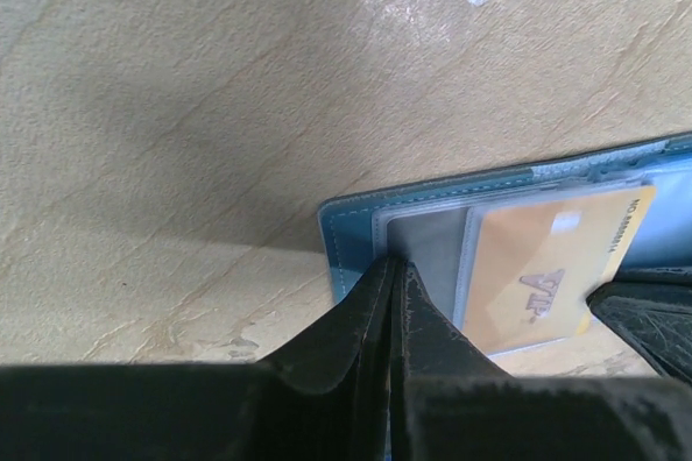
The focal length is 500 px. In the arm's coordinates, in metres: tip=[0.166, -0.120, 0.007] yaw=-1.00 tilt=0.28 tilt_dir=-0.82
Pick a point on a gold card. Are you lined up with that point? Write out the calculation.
Gold card: at (550, 264)
Where the gripper would land: (390, 254)
Error right in the image ≈ 0.051 m
Error up in the image ≈ -0.011 m
Image right, in the arm's axes = (cos(yaw), sin(yaw)) = (cos(-1.00), sin(-1.00)) = (0.540, -0.841)
Image up, in the arm's axes = (-sin(yaw), cos(yaw)) = (0.841, 0.540)
Move = error right × image right + error up × image up = 0.051 × (0.540, -0.841) + (-0.011) × (0.841, 0.540) = (0.018, -0.049) m
Target = tip + move = (0.166, -0.120) + (0.018, -0.049) = (0.184, -0.169) m
Length of the move = √(0.018² + (-0.049)²) = 0.052 m
Lined up (within 0.02 m)? 0.052 ≥ 0.02, so no
